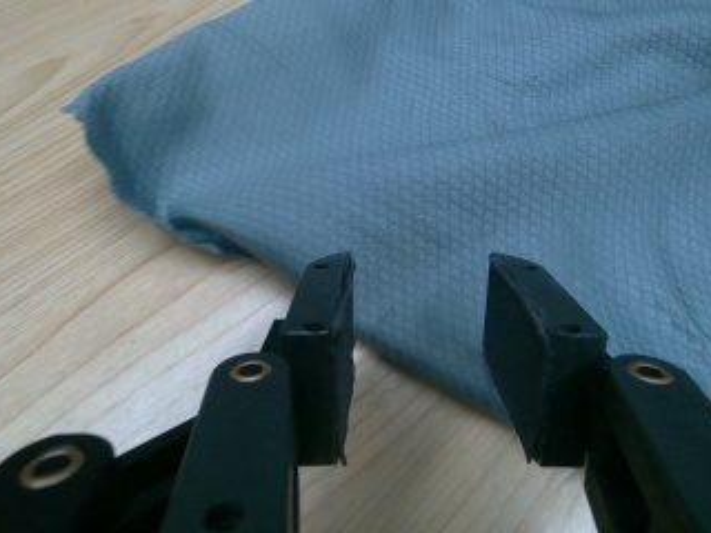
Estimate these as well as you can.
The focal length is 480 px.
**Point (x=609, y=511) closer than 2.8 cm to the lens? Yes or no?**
No

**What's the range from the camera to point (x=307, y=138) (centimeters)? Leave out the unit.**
13.9

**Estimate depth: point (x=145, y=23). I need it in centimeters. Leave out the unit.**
18.7

